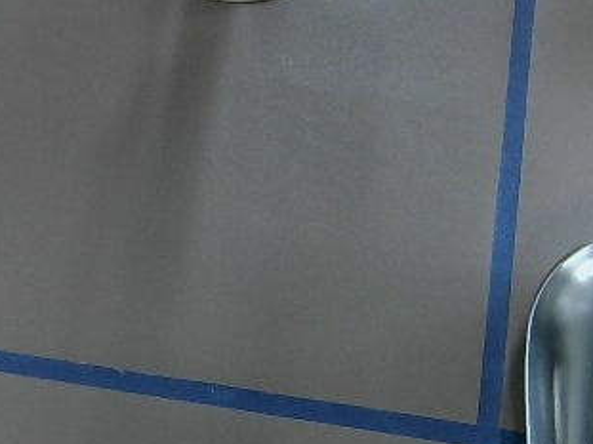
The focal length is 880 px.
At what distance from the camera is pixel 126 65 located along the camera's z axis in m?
0.45

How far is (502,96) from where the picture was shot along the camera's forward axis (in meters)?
0.45

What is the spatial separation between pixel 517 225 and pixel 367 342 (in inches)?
3.66

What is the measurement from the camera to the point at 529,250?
1.414 ft

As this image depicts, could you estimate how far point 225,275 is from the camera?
16.63 inches

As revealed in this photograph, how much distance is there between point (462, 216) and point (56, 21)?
23.0cm

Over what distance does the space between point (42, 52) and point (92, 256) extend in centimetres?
11.2

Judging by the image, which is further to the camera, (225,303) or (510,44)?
(510,44)

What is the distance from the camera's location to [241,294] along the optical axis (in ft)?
1.38

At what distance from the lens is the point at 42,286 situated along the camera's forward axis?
1.370ft

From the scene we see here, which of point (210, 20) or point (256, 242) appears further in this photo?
point (210, 20)

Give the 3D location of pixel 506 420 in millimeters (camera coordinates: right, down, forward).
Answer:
(95, 91, 410)

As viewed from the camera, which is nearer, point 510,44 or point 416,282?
point 416,282

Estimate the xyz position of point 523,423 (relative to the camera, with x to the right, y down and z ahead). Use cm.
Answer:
(10.3, 9.2, 41.0)

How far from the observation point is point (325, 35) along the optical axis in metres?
0.46

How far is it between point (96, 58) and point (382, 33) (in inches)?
5.81

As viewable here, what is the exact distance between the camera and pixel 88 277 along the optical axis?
42.0cm

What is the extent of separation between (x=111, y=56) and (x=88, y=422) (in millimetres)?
184

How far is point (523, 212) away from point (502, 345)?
0.217 ft

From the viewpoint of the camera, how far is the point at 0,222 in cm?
42.5

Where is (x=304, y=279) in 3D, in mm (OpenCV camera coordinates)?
(3, 27, 423)
